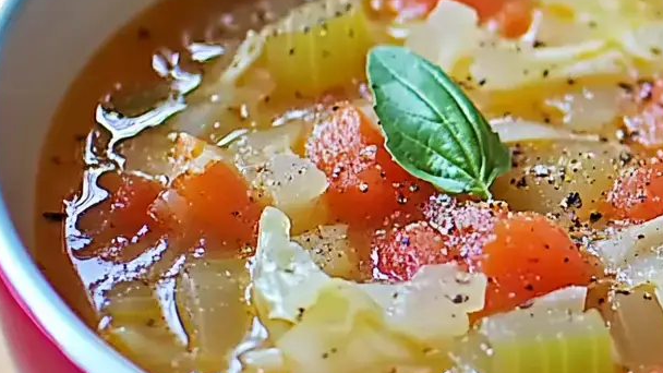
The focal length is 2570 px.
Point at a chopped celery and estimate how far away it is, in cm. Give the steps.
Location: (550, 357)
Edges: (482, 337), (613, 372)
Size in pixels = sqrt((613 - 482)**2 + (372 - 337)**2) = 136 px
Actual size ~ 1.7 cm
Depth = focal length * actual size / size in pixels = 2570 * 1.7 / 136 = 32.1 cm
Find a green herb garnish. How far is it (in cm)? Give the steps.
Location: (433, 124)
Edges: (370, 50), (491, 196)
Size in pixels = sqrt((491 - 370)**2 + (196 - 50)**2) = 190 px
Actual size ~ 2.6 cm
Depth = focal length * actual size / size in pixels = 2570 * 2.6 / 190 = 35.2 cm
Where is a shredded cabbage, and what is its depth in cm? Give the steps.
Location: (353, 309)
Edges: (253, 292), (468, 328)
Size in pixels = sqrt((468 - 253)**2 + (328 - 292)**2) = 218 px
Actual size ~ 2.8 cm
Depth = focal length * actual size / size in pixels = 2570 * 2.8 / 218 = 33.0 cm
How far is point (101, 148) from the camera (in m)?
0.370
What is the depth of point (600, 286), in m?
0.346
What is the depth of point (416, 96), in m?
0.361
